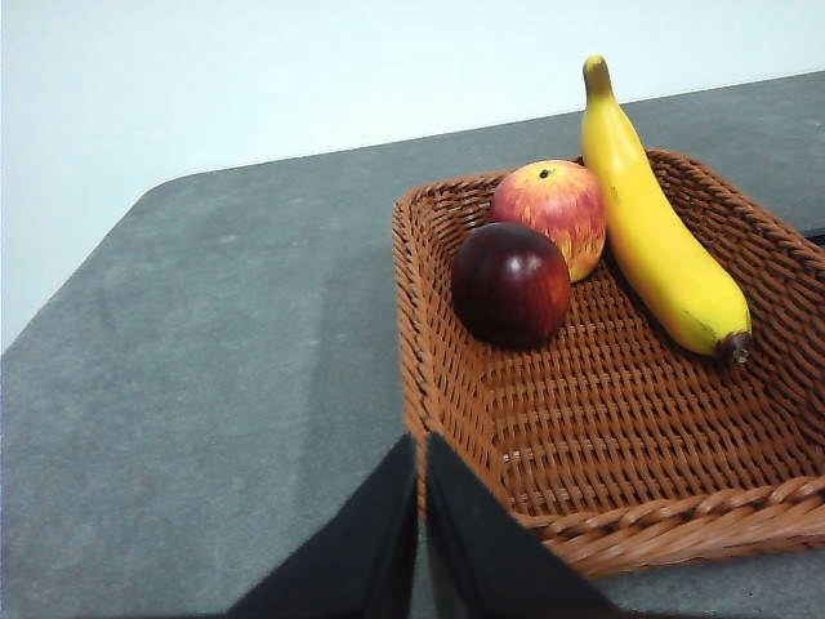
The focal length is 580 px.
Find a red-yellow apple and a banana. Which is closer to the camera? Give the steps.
Red-yellow apple: pixel (551, 196), depth ≈ 32.9 cm
Banana: pixel (691, 295), depth ≈ 28.4 cm
Depths: 28.4 < 32.9
Answer: banana
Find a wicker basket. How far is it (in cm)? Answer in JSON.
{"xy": [637, 451], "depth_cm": 25.7}
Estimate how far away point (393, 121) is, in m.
0.691
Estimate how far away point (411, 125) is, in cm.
69.6
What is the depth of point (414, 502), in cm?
10.4
